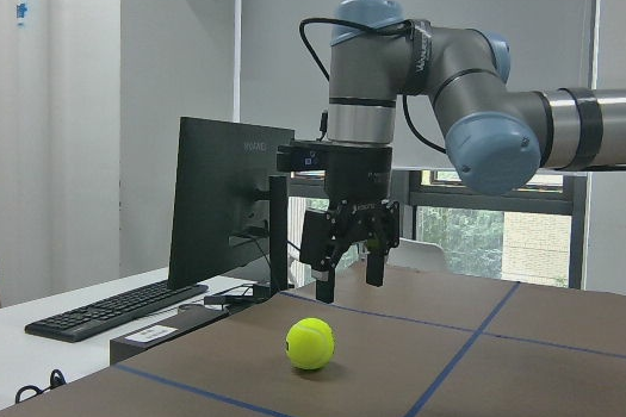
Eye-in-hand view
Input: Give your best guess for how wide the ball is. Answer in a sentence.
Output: To grasp the ball, the gripper must open about 6.3 centimeters.
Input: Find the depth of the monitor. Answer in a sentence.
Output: From where the picture was taken, the monitor is about 113.6 centimeters away.
